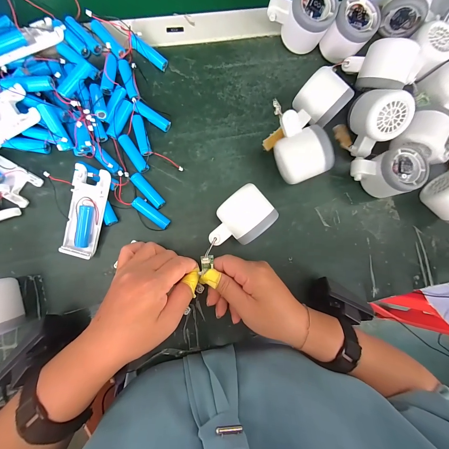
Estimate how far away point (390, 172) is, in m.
0.278
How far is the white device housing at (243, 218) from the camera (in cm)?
28.0
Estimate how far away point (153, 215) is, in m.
0.279
